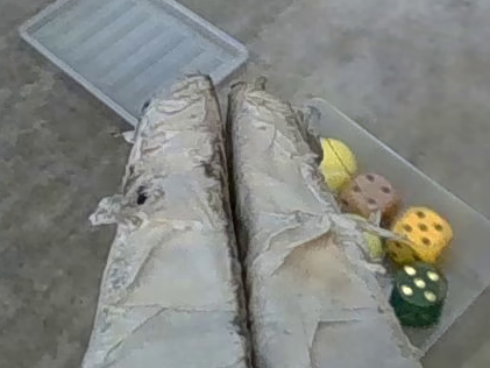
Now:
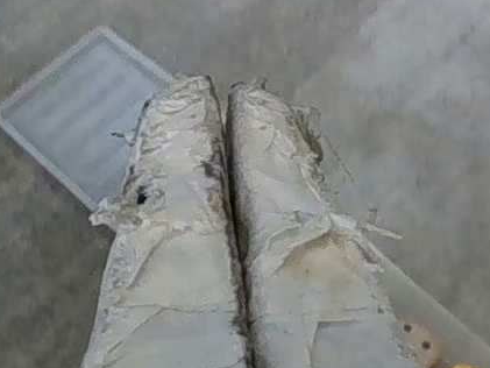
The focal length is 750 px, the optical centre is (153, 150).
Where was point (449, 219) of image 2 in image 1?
[410, 108]
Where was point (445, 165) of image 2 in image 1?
[407, 68]
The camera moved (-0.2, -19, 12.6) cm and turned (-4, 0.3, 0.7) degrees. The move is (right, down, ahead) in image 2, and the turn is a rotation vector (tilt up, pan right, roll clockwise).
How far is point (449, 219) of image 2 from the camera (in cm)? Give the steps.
Same point in image 1: (410, 108)
Lens distortion: small
Without the rotation = (410, 108) rotated by (4, -0.3, -0.7) degrees = (406, 52)
Shift in y = 52 - 219 = -167 px
Pixels from centre = 52 - 150 = -98 px
Depth = (focal length · move down - pixels from centre · move ahead) / shift = (750 · (-19) - (-98) · 12.6) / (-167) = (-14250 - (-1234.8)) / (-167) = -13015.2 / (-167) = 77.9 cm
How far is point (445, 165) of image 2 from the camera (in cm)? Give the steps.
Same point in image 1: (407, 68)
Lens distortion: small
Without the rotation = (407, 68) rotated by (4, -0.3, -0.7) degrees = (404, 12)
Shift in y = 12 - 165 = -153 px
Pixels from centre = 12 - 150 = -138 px
Depth = (focal length · move down - pixels from centre · move ahead) / shift = (750 · (-19) - (-138) · 12.6) / (-153) = (-14250 - (-1738.8)) / (-153) = -12511.2 / (-153) = 81.8 cm
